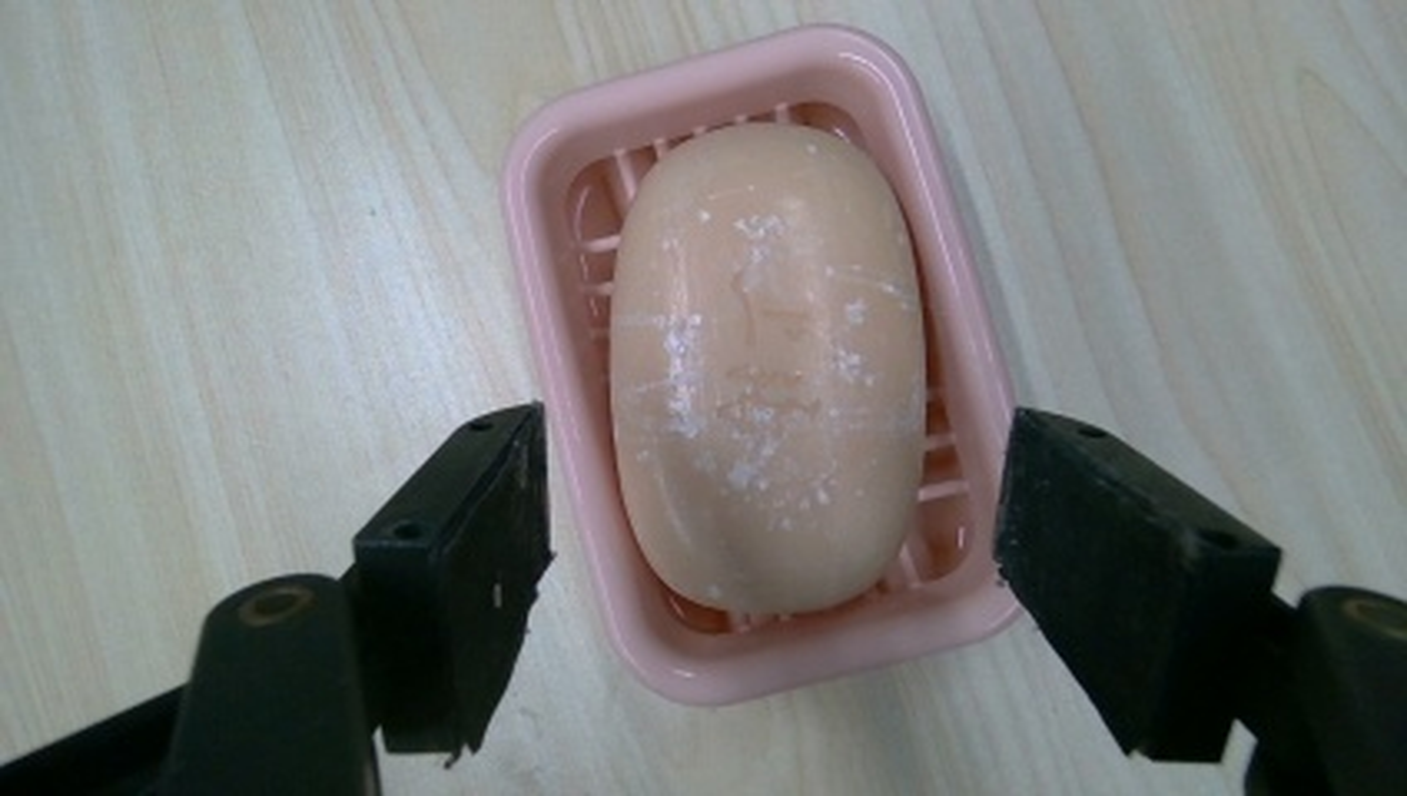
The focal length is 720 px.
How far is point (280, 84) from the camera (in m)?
0.181
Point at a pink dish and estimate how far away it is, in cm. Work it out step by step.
Position in the image: (824, 77)
Edges: (689, 61), (849, 671)
Size in pixels = √((849 - 689)² + (671 - 61)²) = 631 px
Real size ≈ 12.1 cm
Depth = focal length × real size / size in pixels = 720 × 12.1 / 631 = 13.8 cm
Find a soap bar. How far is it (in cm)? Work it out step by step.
Position in the image: (768, 383)
Edges: (768, 124), (768, 611)
Size in pixels = 611 - 124 = 487 px
Real size ≈ 9.0 cm
Depth = focal length × real size / size in pixels = 720 × 9.0 / 487 = 13.3 cm
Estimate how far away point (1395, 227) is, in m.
0.163
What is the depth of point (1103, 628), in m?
0.075
